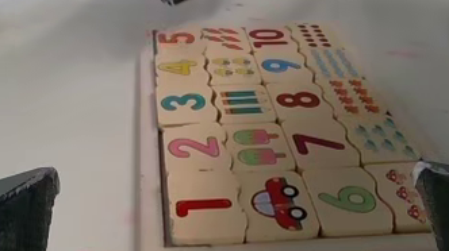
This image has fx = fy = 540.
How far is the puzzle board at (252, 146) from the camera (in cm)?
24.8
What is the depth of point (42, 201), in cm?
9.1
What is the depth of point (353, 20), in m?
0.365
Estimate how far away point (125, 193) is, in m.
0.214
